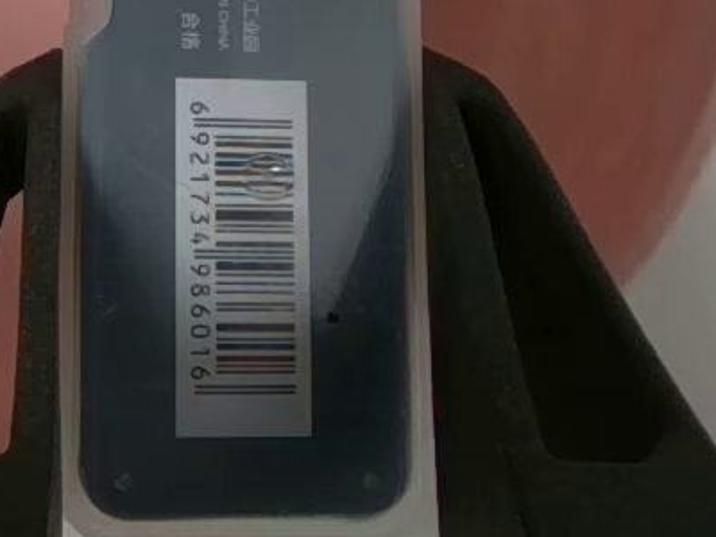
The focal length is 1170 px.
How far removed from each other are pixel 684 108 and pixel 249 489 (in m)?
0.083

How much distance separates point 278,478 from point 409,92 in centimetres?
3.8

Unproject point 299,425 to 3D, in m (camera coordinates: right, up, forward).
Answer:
(-0.006, -0.014, 0.109)

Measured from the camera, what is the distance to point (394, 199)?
111mm

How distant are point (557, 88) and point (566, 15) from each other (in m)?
0.012

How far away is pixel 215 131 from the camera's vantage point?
0.353 ft

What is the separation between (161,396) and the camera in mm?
106

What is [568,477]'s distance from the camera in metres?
0.082

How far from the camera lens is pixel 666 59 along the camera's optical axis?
0.540ft

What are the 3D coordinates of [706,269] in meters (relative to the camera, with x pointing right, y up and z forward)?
(0.064, 0.001, 0.236)

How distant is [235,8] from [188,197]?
0.019 meters

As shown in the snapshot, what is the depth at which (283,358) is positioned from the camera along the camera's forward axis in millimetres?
109

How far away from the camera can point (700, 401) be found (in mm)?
234

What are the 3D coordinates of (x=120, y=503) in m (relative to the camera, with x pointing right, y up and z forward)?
(-0.022, -0.021, 0.105)

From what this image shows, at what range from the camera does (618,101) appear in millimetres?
171

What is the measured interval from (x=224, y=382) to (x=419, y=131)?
3.0cm

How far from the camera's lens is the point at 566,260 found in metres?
0.100

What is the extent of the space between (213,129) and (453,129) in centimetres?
2.2
